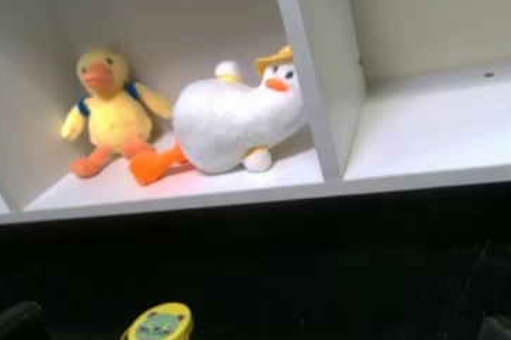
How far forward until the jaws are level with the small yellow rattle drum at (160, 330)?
About 0.171 metres along the axis.

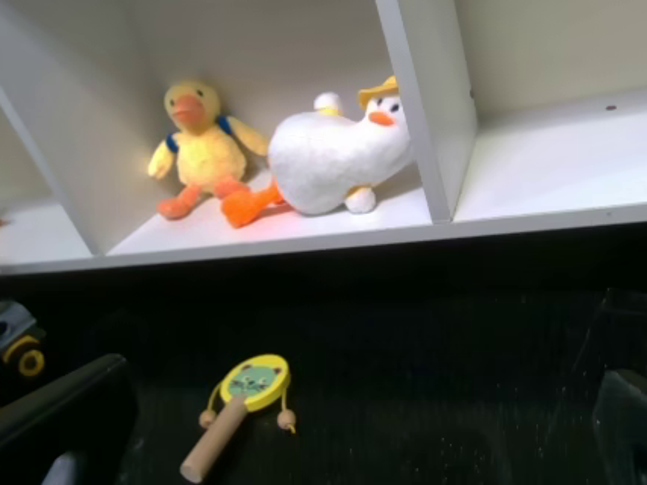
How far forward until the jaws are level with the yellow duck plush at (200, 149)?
About 0.366 metres along the axis.

